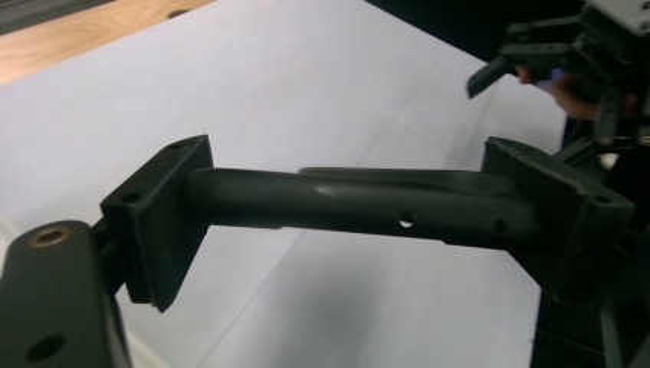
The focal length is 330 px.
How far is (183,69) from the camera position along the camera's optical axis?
36.3 cm

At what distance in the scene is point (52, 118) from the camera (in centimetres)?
28.9

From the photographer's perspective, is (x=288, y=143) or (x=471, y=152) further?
(x=471, y=152)

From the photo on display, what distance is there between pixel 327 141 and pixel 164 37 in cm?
23.5

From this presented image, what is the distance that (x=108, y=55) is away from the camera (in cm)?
35.0

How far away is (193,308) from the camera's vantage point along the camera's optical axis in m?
0.223

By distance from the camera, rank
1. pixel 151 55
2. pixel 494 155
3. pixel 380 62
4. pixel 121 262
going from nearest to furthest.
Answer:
pixel 121 262 < pixel 494 155 < pixel 151 55 < pixel 380 62

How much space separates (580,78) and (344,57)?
0.864 ft

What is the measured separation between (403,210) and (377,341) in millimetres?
190

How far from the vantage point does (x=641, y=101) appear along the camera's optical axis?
0.239 meters

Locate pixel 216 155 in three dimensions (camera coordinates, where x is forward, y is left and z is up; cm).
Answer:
(30.5, 9.8, 2.5)

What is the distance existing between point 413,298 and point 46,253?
0.250 metres

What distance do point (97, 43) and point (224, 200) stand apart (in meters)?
0.423

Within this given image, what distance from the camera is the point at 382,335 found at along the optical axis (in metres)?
0.240

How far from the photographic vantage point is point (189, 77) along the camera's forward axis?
1.174 feet

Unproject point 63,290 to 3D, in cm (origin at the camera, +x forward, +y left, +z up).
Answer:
(5.3, 4.2, -1.7)

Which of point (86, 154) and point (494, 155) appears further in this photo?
point (86, 154)

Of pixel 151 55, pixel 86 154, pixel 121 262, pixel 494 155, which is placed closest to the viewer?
pixel 121 262

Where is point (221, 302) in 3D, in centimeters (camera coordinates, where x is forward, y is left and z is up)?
(22.9, 7.0, -8.3)

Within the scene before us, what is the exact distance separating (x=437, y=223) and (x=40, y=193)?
0.291 metres

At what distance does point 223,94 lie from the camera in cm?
35.4

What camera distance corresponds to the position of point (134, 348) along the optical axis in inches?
7.88

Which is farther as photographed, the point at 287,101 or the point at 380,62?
the point at 380,62
